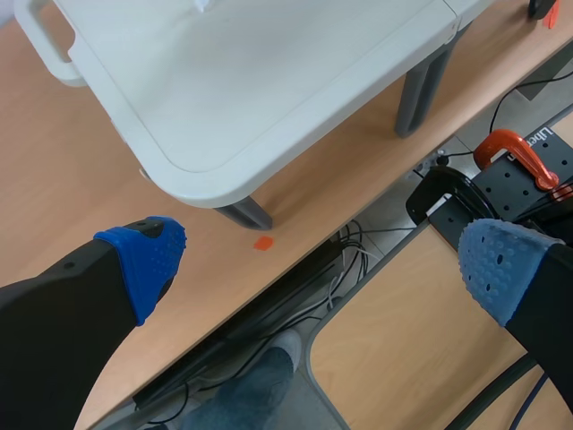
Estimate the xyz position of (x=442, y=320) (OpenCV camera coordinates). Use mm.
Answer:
(185, 119, 423)

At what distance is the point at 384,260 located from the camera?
452mm

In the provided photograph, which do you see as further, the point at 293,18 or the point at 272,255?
the point at 272,255

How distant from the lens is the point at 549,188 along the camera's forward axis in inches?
16.32

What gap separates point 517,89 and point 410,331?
1.090m

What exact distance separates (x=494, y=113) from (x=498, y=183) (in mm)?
865

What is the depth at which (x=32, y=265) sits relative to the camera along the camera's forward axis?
0.551 metres

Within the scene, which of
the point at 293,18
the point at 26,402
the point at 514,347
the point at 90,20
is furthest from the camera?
the point at 514,347

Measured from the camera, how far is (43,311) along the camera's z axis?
6.5cm

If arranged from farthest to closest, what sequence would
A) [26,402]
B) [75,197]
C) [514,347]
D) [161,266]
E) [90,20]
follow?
1. [75,197]
2. [514,347]
3. [90,20]
4. [161,266]
5. [26,402]

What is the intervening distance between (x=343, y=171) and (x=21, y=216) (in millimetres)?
525

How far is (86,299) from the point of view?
0.250ft

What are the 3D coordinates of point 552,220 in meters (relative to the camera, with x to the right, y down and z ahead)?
(0.258, -0.001, 0.341)

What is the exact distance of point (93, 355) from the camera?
0.080 m

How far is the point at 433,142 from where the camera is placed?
48.0 centimetres

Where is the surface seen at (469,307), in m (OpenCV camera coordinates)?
(0.216, 0.103, 0.419)

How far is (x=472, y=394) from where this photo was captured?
406mm

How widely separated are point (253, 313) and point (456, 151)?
88.1 cm

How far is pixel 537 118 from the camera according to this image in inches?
44.12

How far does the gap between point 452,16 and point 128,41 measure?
27.6cm

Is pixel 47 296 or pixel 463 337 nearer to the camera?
pixel 47 296

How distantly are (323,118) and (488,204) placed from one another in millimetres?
251

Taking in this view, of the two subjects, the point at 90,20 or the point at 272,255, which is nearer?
the point at 90,20
